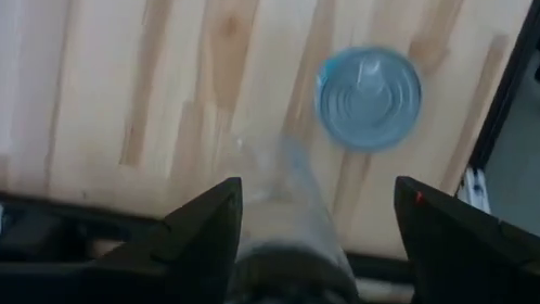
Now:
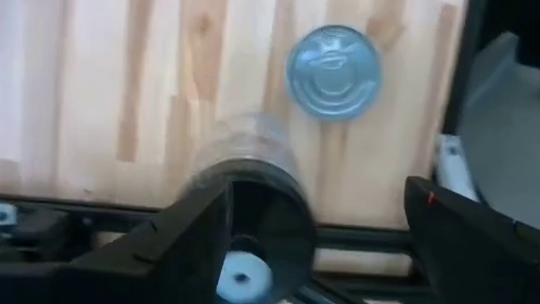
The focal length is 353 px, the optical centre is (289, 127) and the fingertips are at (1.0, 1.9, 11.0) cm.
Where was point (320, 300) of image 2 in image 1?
out of view
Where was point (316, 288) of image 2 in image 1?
out of view
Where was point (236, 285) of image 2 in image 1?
out of view
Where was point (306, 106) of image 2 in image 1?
[332, 130]
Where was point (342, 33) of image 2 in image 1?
[384, 58]
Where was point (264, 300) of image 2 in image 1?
out of view
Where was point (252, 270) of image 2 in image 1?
out of view
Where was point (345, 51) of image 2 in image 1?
[385, 78]
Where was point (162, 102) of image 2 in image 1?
[174, 108]
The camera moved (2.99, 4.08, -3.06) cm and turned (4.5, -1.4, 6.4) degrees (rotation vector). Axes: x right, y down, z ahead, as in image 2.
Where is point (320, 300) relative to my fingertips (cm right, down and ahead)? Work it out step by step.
In image 1: out of view, so can't triangulate
Depth ≈ 24.6 cm
Right of the camera = (x − centre x) × depth / focal length = (320 − 289) × 24.6 / 353 = 2.2 cm
Down from the camera = (y − centre y) × depth / focal length = (300 − 127) × 24.6 / 353 = 12.1 cm
From the fingertips = (right, down, depth) − fingertips = (2.2, 12.1, 24.6) − (1.0, 1.9, 11.0) = (1.2, 10.2, 13.6) cm
Is that point where the fingertips would close? no
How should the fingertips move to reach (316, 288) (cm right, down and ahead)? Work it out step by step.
In image 1: out of view, so can't triangulate
Depth ≈ 25.3 cm
Right of the camera = (x − centre x) × depth / focal length = (316 − 289) × 25.3 / 353 = 1.9 cm
Down from the camera = (y − centre y) × depth / focal length = (288 − 127) × 25.3 / 353 = 11.5 cm
From the fingertips = (right, down, depth) − fingertips = (1.9, 11.5, 25.3) − (1.0, 1.9, 11.0) = (0.9, 9.6, 14.3) cm
Is that point where the fingertips would close? no
